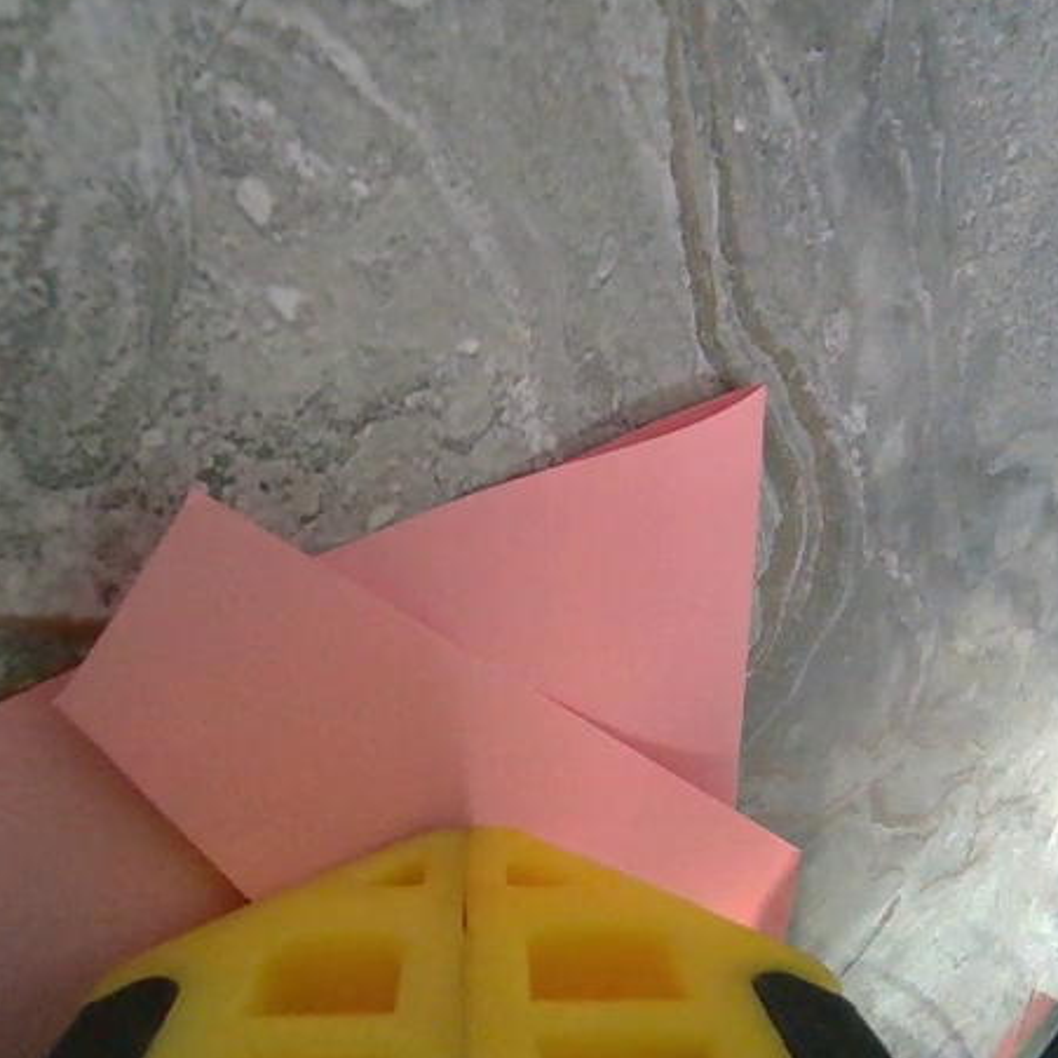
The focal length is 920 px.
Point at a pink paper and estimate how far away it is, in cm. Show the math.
Location: (597, 578)
Edges: (526, 682), (687, 412)
Size in the image = sqrt((687 - 526)^2 + (682 - 412)^2) = 314 px
Real size ≈ 3.3 cm
Distance = focal length * real size / size in the image = 920 * 3.3 / 314 = 9.7 cm
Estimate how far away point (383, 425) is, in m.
0.072
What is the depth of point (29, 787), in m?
0.061
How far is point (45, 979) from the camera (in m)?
0.065
